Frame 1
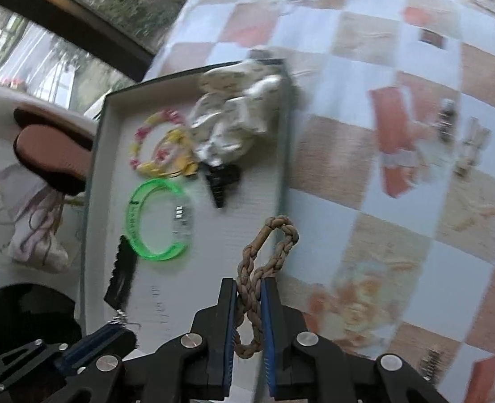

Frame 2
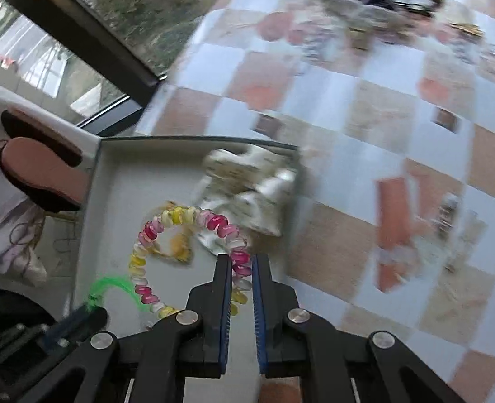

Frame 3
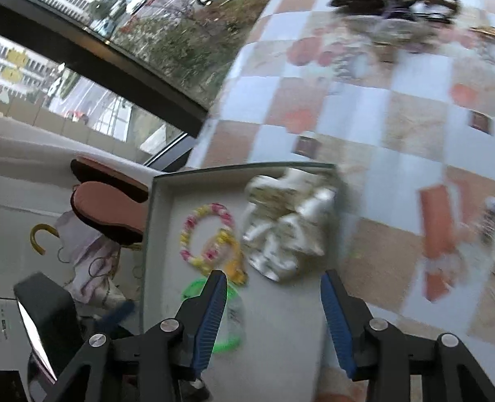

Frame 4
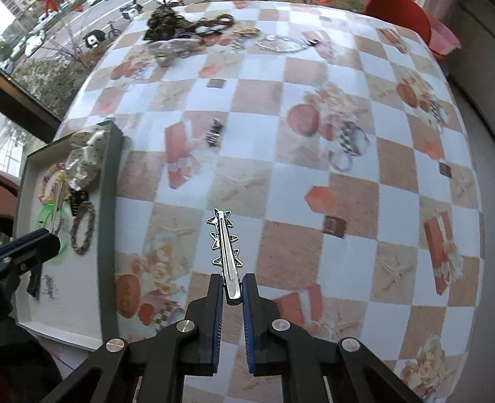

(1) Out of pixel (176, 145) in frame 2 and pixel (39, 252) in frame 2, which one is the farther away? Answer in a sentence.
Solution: Between pixel (176, 145) in frame 2 and pixel (39, 252) in frame 2, the object deeper in the scene is pixel (39, 252) in frame 2.
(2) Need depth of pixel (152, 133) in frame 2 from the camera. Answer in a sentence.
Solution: Relative to the camera, pixel (152, 133) in frame 2 sits at a depth of 292 mm.
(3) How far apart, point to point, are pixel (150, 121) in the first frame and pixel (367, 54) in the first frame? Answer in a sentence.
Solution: The real-world distance between pixel (150, 121) in the first frame and pixel (367, 54) in the first frame is approximately 229 mm.
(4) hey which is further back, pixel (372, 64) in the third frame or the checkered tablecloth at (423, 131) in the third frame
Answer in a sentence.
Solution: Of pixel (372, 64) in the third frame and the checkered tablecloth at (423, 131) in the third frame, the one sitting further away is pixel (372, 64) in the third frame.
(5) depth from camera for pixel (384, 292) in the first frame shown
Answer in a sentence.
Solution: The range from the camera to pixel (384, 292) in the first frame shown is 182 mm.
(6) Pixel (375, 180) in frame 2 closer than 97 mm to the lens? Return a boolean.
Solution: False
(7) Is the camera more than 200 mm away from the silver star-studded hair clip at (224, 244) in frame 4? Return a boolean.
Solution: False
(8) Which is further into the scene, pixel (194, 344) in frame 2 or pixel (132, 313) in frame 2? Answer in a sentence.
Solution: For pixel (194, 344) in frame 2 versus pixel (132, 313) in frame 2, the deeper object is pixel (132, 313) in frame 2.
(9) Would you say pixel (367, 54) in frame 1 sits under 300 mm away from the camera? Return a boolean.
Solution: True
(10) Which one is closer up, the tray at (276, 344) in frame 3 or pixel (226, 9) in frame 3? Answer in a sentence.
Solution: When the tray at (276, 344) in frame 3 and pixel (226, 9) in frame 3 are compared by distance to the camera, the closer is the tray at (276, 344) in frame 3.
